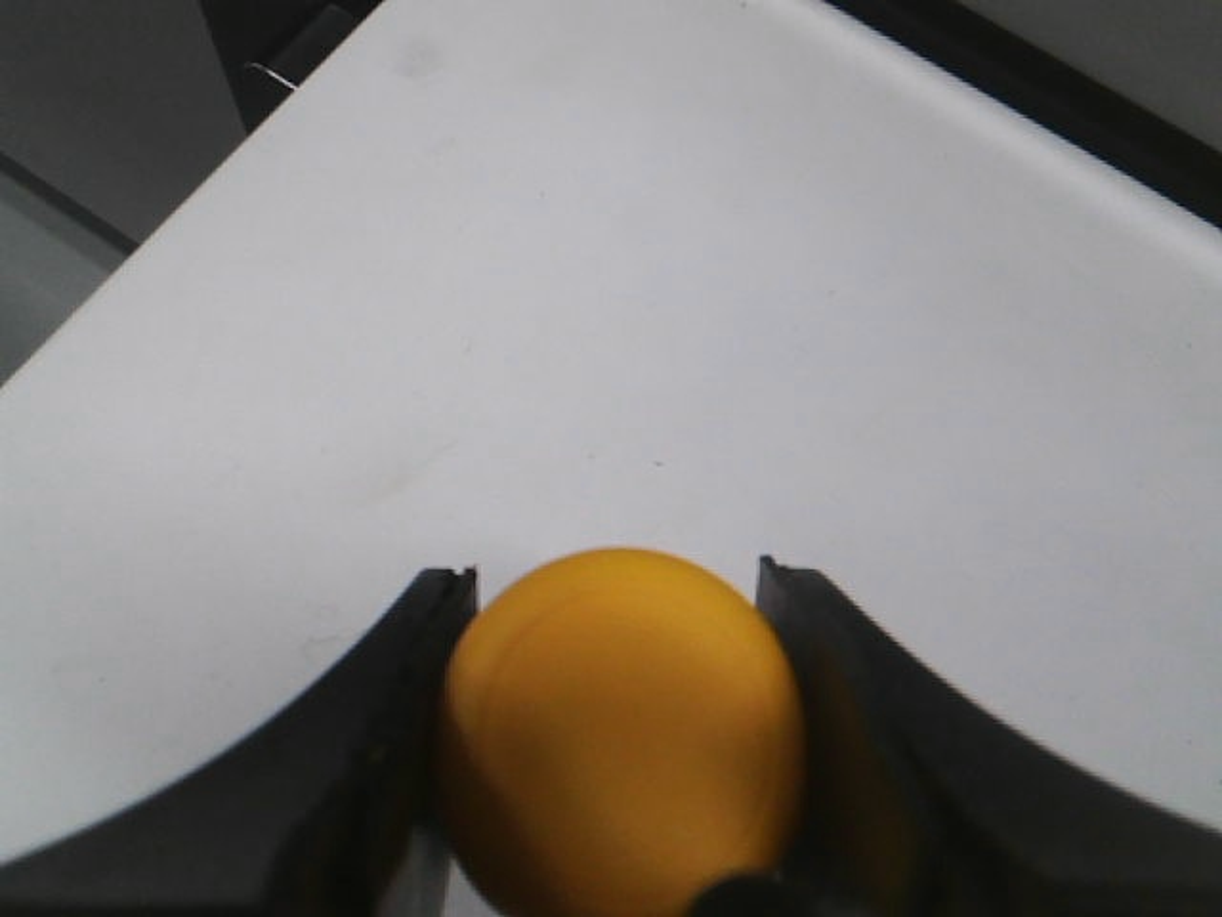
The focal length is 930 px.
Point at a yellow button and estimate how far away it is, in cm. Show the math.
Location: (621, 759)
Endpoints: (442, 732), (802, 732)
Size in the image = 802 - 442 = 360 px
Actual size ≈ 3.8 cm
Depth = focal length · actual size / size in the image = 930 · 3.8 / 360 = 9.8 cm
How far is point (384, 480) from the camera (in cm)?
17.5
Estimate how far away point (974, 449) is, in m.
0.19
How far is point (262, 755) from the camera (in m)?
0.08
